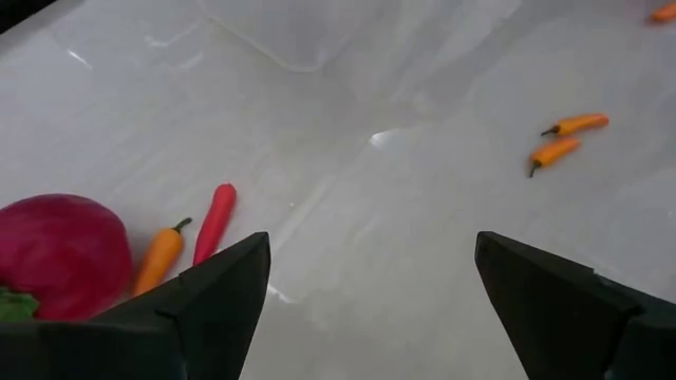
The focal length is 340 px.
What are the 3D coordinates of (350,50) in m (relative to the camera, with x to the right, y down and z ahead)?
(0.008, -0.122, 0.288)

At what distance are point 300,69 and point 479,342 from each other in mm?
237

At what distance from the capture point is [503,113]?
289 millimetres

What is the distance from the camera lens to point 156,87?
0.248 meters

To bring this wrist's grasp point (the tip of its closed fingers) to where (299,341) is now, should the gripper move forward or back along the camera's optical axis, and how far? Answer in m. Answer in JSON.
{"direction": "forward", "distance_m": 0.094}

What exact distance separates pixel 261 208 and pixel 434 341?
0.140 m

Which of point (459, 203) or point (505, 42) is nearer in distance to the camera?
point (459, 203)

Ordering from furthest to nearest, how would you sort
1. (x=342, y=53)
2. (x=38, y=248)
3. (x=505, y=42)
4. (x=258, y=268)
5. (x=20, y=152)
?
1. (x=505, y=42)
2. (x=342, y=53)
3. (x=20, y=152)
4. (x=38, y=248)
5. (x=258, y=268)

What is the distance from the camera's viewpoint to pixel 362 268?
22.5 cm

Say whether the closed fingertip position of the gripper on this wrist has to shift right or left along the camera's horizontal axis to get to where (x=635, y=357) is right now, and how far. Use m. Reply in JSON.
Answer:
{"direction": "right", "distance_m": 0.038}

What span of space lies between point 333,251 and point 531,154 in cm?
18.4

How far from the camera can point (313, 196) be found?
0.777ft

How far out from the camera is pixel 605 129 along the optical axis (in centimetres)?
30.0

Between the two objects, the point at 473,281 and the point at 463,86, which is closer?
the point at 473,281

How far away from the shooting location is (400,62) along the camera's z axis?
0.292 metres

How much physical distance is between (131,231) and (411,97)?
22.5 cm

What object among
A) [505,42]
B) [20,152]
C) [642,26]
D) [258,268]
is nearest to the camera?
[258,268]

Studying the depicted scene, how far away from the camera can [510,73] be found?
30.7 cm

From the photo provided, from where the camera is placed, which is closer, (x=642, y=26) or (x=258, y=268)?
(x=258, y=268)

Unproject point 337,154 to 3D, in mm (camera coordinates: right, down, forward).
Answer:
(-2, -29, 251)

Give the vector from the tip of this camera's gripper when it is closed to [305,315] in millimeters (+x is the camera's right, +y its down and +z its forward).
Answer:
(-31, 55, 100)

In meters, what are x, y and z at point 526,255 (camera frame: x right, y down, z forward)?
(0.046, 0.015, 0.085)

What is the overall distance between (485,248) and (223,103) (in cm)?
21.5

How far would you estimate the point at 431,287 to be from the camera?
227mm

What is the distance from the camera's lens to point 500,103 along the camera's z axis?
0.958 ft

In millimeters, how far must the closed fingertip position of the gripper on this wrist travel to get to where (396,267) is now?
126

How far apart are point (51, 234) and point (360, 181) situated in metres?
0.174
